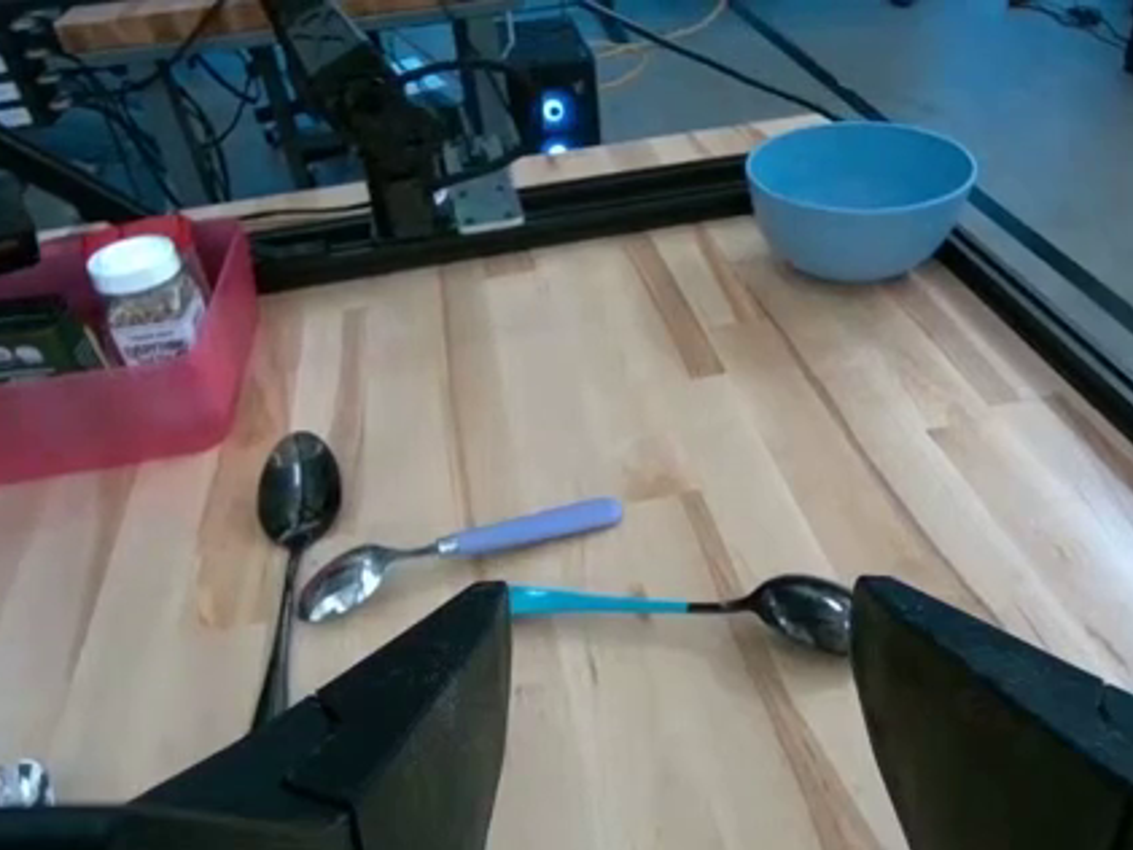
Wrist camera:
Question: Please work out how wide the small jar at [146, 281] is.
(a) 50 millimeters
(b) 102 millimeters
Answer: (a) 50 millimeters

Question: Say how far the pink bin at [87, 420] is from the small jar at [146, 281].
(a) 51 millimeters
(b) 85 millimeters
Answer: (b) 85 millimeters

Question: What's the camera's distance to the small jar at [146, 281]?
(a) 468 millimeters
(b) 862 millimeters
(c) 1589 millimeters
Answer: (a) 468 millimeters

